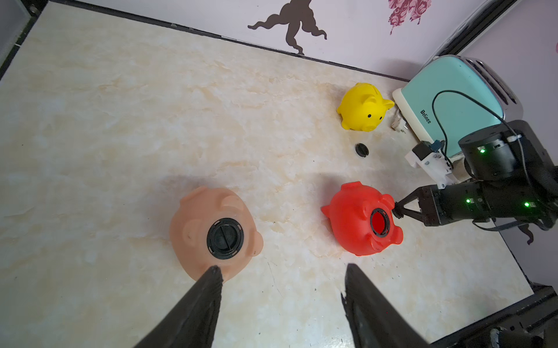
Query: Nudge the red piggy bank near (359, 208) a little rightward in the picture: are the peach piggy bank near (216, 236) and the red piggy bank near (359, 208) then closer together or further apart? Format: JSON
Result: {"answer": "further apart"}
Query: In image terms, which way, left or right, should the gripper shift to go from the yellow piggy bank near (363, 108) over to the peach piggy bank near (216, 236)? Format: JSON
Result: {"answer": "left"}
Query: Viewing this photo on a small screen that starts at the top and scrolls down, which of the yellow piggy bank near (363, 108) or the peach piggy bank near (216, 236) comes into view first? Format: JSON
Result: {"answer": "the yellow piggy bank"}
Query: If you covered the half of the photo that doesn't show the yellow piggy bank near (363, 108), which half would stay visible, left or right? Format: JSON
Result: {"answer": "right"}
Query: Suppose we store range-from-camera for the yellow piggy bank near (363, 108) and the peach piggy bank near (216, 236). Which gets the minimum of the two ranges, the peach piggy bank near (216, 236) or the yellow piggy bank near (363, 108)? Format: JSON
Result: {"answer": "the peach piggy bank"}
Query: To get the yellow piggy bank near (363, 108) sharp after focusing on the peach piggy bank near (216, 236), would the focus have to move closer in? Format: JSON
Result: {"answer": "no"}
